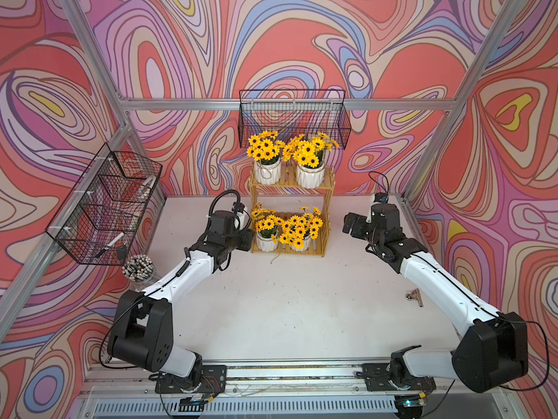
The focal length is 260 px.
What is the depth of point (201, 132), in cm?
102.5
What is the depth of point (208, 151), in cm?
108.4
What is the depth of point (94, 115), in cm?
80.3
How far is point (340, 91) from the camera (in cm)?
90.4
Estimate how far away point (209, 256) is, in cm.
60.4
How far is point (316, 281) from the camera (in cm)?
94.8
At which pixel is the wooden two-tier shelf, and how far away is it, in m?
(287, 217), 0.899 m
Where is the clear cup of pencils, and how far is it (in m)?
(139, 269), 0.771 m
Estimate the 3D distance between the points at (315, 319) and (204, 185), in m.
0.775
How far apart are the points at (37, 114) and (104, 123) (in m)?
0.258
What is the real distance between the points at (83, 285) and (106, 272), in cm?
10.4
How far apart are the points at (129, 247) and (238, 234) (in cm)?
31.5
